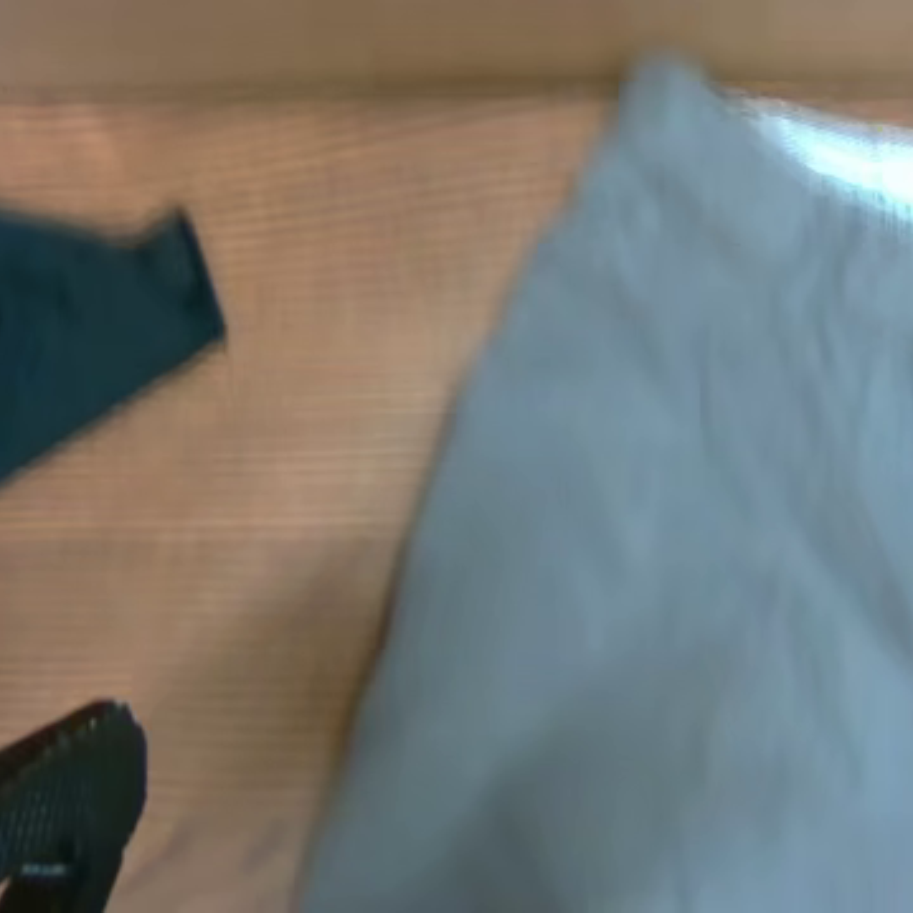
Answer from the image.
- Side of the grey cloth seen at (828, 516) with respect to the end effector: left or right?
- Right.
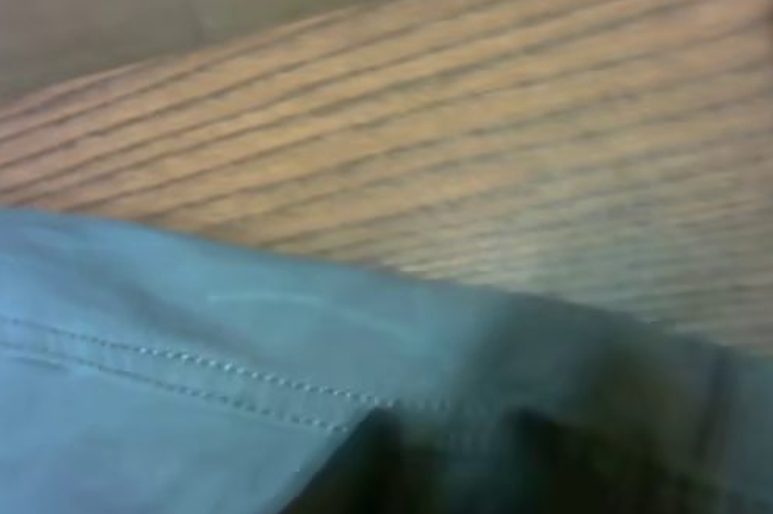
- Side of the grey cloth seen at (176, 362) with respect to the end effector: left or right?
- Left.
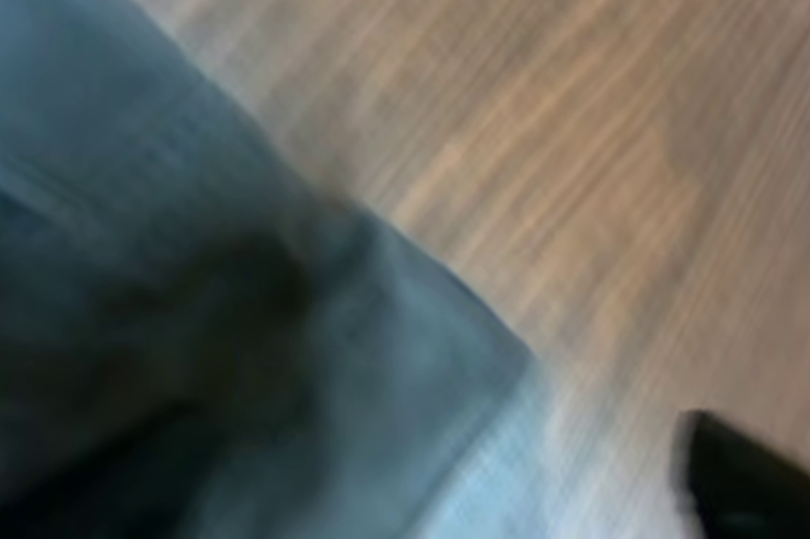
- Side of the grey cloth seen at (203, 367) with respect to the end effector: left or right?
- Left.
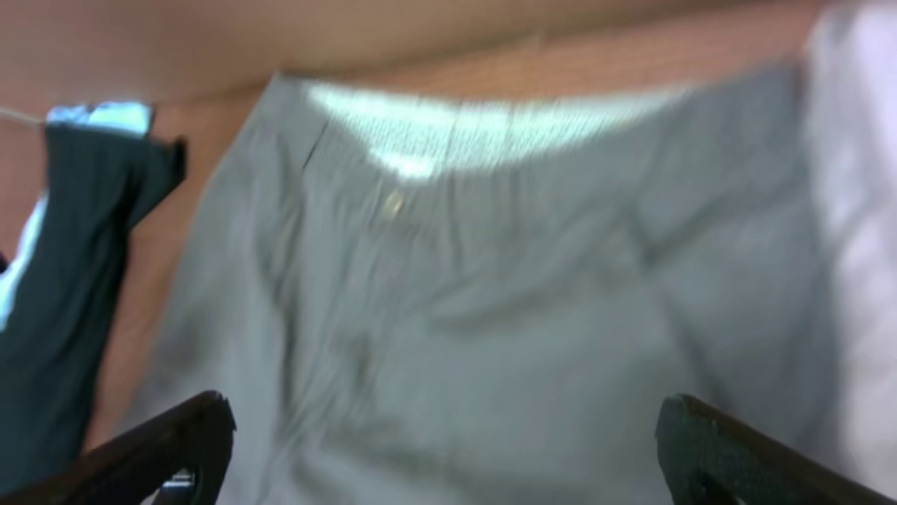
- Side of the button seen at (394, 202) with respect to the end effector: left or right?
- Left.
